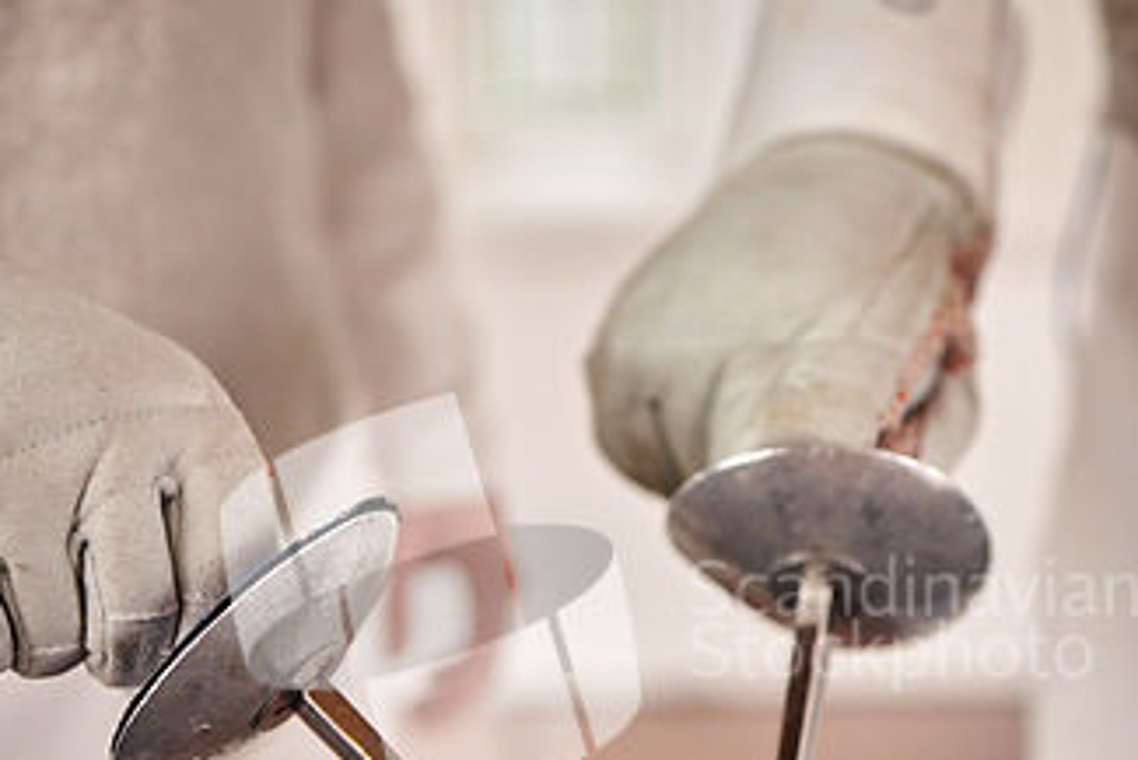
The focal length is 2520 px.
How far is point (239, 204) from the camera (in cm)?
87.9
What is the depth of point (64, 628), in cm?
66.3
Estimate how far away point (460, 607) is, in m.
0.719
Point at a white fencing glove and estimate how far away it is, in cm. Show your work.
Pixel: (796, 316)
Edge pixels: (597, 418), (982, 218)
Size in pixels = sqrt((982 - 597)**2 + (418 - 218)**2) = 434 px
Actual size ~ 13.5 cm
Distance = focal length * actual size / size in pixels = 2520 * 13.5 / 434 = 78.4 cm
